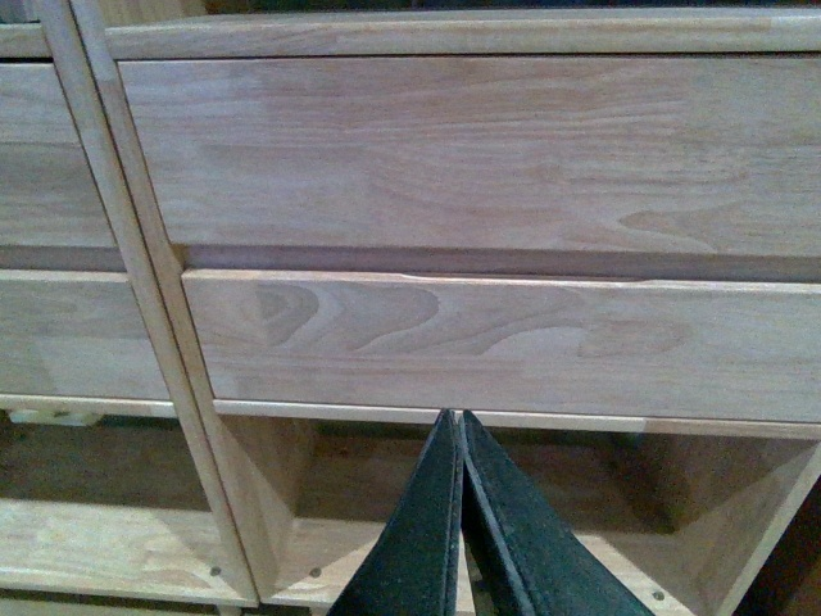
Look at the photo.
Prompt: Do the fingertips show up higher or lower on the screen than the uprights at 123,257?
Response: lower

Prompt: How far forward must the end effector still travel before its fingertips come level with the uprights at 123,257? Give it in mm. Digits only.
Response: 291

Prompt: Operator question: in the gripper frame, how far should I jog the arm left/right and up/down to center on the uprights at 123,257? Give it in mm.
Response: 234 left; 92 down

